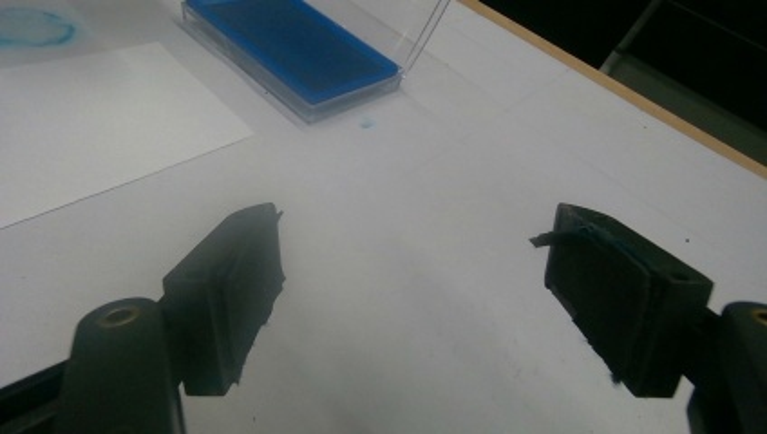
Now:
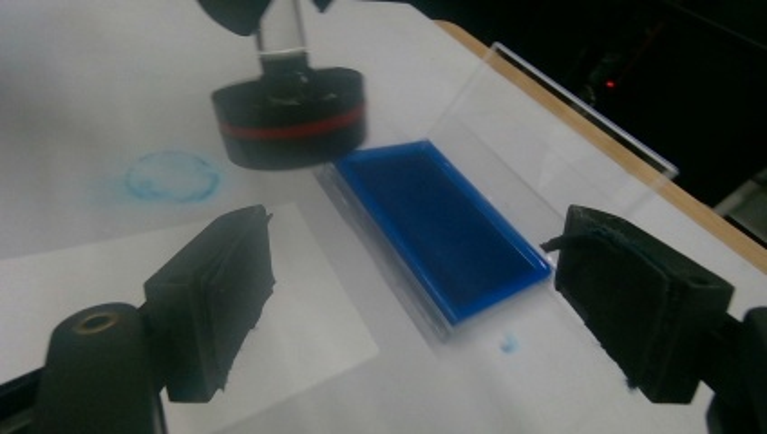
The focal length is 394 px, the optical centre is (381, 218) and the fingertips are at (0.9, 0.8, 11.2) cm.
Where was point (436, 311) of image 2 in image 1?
[298, 99]
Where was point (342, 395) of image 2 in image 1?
[228, 164]
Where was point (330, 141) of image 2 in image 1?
out of view
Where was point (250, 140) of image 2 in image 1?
out of view
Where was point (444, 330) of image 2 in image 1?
[306, 109]
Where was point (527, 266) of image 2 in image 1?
[377, 66]
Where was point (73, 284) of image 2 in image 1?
out of view
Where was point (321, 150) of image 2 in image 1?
out of view
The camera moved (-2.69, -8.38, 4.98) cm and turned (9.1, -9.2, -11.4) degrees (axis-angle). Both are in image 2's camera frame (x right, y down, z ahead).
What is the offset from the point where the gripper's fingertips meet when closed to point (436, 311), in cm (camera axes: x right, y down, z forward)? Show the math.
Match in image 1: (298, 99)
Lens distortion: small
Corrected for the turn = (298, 99) rotated by (-9.1, 9.2, 11.4) degrees = (382, 159)
Parallax in y = 159 - 311 = -152 px
Pixels from centre = 159 - 218 = -59 px
Depth = (focal length × move down - pixels from centre × move ahead) / parallax = (394 × (-8.38) - (-59) × 4.98) / (-152) = (-3301.72 - (-293.82)) / (-152) = -3007.9 / (-152) = 19.8 cm
Right of the camera = (x - centre x) × depth / focal length = (436 - 381) × 19.8 / 394 = 2.8 cm
Down from the camera = (y - centre y) × depth / focal length = (311 - 218) × 19.8 / 394 = 4.7 cm
Offset = (right, down, depth) - fingertips = (2.8, 4.7, 19.8) - (0.9, 0.8, 11.2) = (1.9, 3.9, 8.6) cm
Between the fingers? no
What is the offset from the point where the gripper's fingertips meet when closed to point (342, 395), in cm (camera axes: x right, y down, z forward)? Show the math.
Match in image 1: (228, 164)
Lens distortion: small
Corrected for the turn = (228, 164) rotated by (-9.1, 9.2, 11.4) degrees = (305, 206)
Parallax in y = 206 - 395 = -189 px
Pixels from centre = 206 - 218 = -12 px
Depth = (focal length × move down - pixels from centre × move ahead) / parallax = (394 × (-8.38) - (-12) × 4.98) / (-189) = (-3301.72 - (-59.76)) / (-189) = -3241.96 / (-189) = 17.2 cm
Right of the camera = (x - centre x) × depth / focal length = (342 - 381) × 17.2 / 394 = -1.7 cm
Down from the camera = (y - centre y) × depth / focal length = (395 - 218) × 17.2 / 394 = 7.7 cm
Offset = (right, down, depth) - fingertips = (-1.7, 7.7, 17.2) - (0.9, 0.8, 11.2) = (-2.6, 6.9, 6.0) cm
Between the fingers? no
